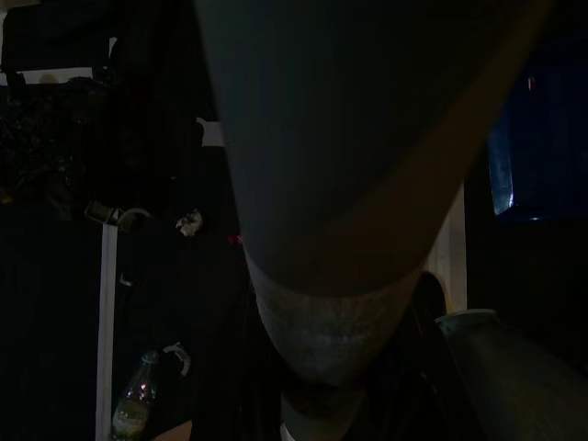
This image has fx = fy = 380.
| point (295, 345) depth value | 64 mm. |
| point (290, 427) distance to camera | 85 mm. |
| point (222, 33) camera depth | 42 mm. |
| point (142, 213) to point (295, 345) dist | 675 mm. |
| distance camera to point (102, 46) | 707 mm. |
